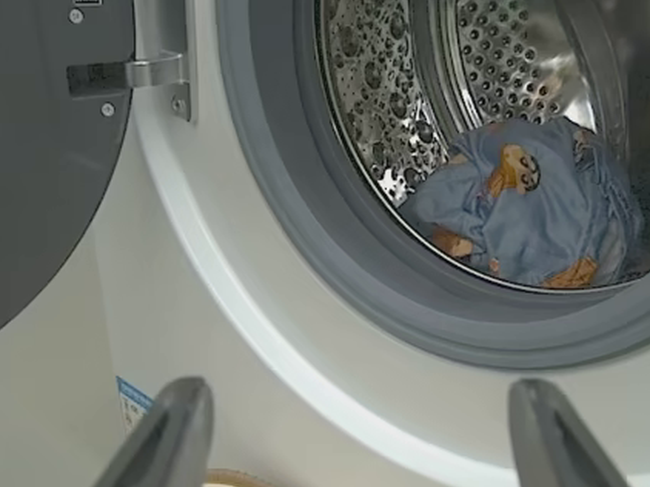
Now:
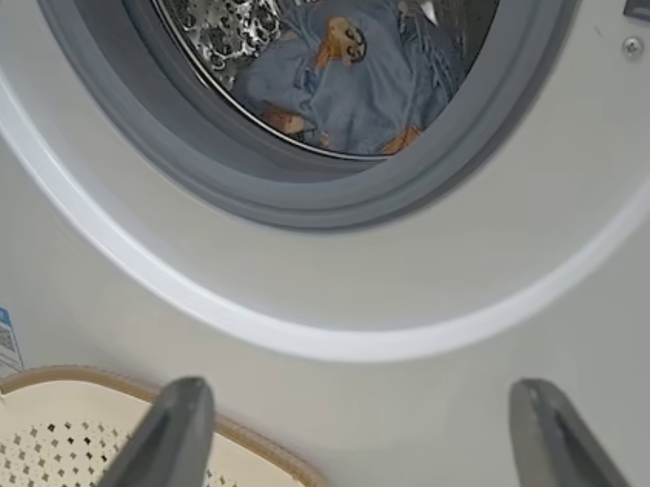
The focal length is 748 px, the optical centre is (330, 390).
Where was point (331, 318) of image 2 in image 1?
[501, 454]
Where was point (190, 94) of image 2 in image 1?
[363, 215]
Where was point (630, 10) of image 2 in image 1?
out of view
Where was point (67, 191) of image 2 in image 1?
[239, 304]
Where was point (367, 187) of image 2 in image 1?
[558, 333]
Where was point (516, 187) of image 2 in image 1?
out of view
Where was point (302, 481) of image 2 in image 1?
out of view
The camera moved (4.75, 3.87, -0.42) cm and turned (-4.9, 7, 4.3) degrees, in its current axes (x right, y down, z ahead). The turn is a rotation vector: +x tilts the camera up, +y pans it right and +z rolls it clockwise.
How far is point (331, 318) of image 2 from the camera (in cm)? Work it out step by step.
Match in image 1: (501, 454)
Lens distortion: small
Corrected for the turn = (501, 454) rotated by (4.9, -7, -4.3) degrees = (408, 380)
Disparity in x = 408 - 331 = 77 px
Pixels from centre = 408 - 330 = 78 px
Depth = (focal length * move right - pixels from centre * move ahead) / disparity = (748 * 4.75 - 78 * (-0.42)) / 77 = (3553 - (-32.76)) / 77 = 3585.76 / 77 = 46.6 cm
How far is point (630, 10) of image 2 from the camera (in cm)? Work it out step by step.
Match in image 1: out of view, so can't triangulate
Depth ~ 29.9 cm
